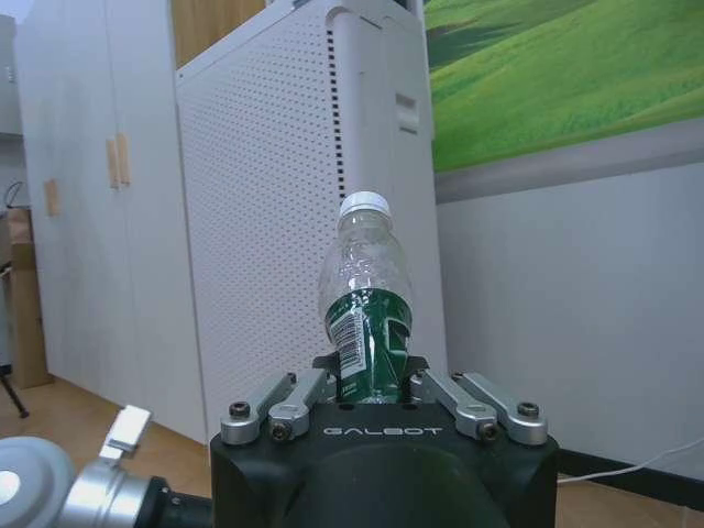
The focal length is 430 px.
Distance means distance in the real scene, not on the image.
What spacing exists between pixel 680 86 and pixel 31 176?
101.08 inches

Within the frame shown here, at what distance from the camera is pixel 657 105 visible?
2.805 ft

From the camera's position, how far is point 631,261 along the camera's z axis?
90.6 cm

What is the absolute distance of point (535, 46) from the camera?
1.00m

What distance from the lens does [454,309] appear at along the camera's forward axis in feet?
3.93

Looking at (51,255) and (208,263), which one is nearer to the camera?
(208,263)

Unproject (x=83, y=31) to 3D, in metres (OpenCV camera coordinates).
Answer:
(-0.933, -0.840, 1.520)

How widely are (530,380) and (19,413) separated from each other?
202.0cm

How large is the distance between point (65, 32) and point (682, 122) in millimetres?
2007

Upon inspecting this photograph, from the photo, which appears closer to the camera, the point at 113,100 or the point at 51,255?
the point at 113,100

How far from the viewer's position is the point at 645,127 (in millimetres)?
872

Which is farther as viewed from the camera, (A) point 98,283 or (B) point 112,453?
(A) point 98,283

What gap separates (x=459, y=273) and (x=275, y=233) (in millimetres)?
562

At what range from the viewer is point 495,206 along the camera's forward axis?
1.10 metres

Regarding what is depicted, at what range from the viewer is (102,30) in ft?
4.62

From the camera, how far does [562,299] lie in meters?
1.00

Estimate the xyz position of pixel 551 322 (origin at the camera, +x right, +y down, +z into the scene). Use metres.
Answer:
(0.496, 0.135, 1.027)

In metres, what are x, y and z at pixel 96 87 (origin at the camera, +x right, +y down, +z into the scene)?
(-0.867, -0.625, 1.486)

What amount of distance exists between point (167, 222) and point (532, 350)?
1035mm

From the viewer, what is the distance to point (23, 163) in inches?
97.62

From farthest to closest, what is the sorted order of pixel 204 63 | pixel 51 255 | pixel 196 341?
pixel 51 255 → pixel 196 341 → pixel 204 63

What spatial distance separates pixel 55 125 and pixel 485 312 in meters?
1.87

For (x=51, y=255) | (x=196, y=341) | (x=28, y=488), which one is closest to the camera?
(x=28, y=488)
